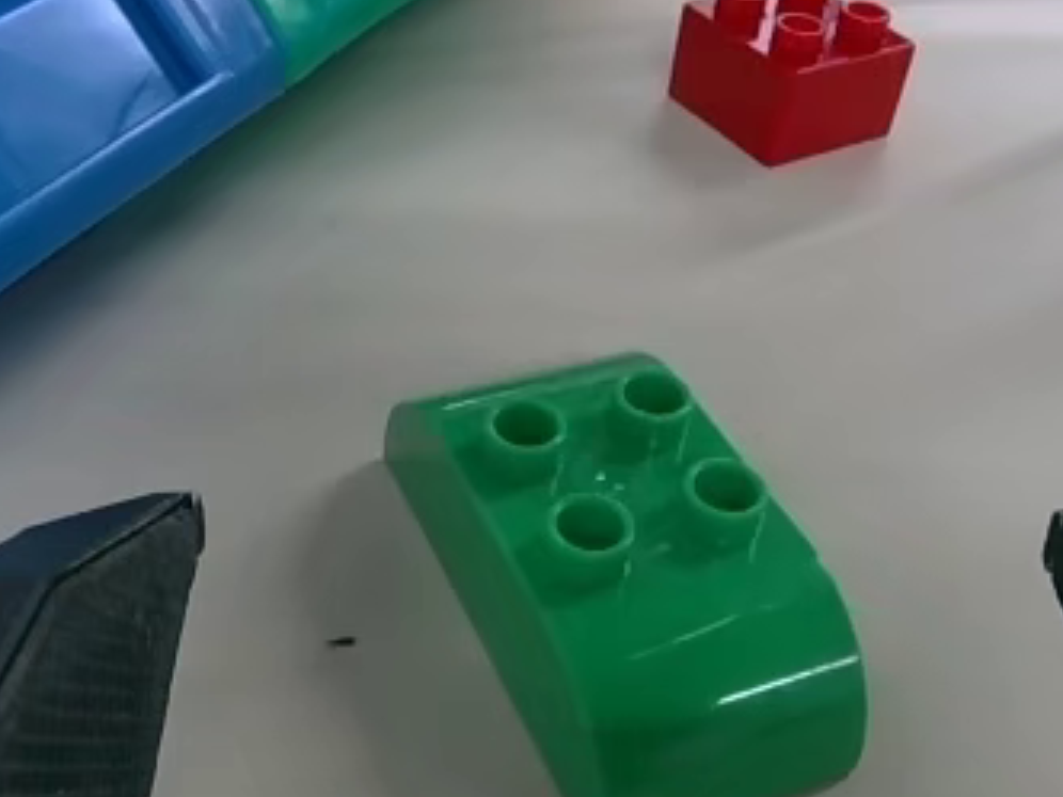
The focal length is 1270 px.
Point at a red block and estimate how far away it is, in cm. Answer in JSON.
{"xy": [792, 78], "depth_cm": 21.1}
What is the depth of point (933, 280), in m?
0.197
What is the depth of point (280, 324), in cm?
17.4
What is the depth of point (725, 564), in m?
0.126
